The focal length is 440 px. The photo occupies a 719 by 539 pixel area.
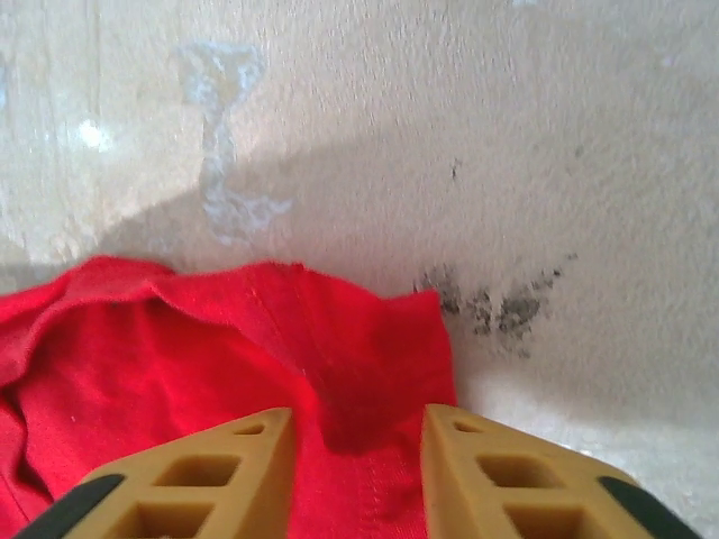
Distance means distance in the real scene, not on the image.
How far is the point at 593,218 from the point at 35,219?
20.2cm

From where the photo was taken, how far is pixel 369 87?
102mm

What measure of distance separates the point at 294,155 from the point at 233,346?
58mm

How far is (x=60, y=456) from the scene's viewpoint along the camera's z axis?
156 millimetres

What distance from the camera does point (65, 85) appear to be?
6.03 inches

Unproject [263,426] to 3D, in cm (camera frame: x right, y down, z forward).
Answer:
(-1.7, 2.9, 8.1)

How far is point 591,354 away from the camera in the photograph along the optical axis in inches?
3.61

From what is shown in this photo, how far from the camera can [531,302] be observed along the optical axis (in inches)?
3.75

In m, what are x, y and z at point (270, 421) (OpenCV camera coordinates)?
(-0.016, 0.029, 0.083)

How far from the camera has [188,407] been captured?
0.431 feet

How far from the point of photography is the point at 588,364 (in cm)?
9.2

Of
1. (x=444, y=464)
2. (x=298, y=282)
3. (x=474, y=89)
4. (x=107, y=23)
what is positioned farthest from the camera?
(x=107, y=23)

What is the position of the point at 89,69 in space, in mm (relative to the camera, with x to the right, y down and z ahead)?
(-89, -66, 146)

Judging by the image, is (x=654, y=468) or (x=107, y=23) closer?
(x=654, y=468)

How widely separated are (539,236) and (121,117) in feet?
0.43

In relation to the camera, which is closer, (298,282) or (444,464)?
(444,464)

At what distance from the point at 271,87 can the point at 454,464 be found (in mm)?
97

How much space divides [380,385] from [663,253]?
0.06 meters

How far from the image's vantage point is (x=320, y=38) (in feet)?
0.34

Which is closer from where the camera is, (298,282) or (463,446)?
(463,446)

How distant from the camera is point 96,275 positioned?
149 mm

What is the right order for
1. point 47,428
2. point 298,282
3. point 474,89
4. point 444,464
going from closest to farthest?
point 444,464 → point 474,89 → point 298,282 → point 47,428

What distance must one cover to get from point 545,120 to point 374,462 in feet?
0.28
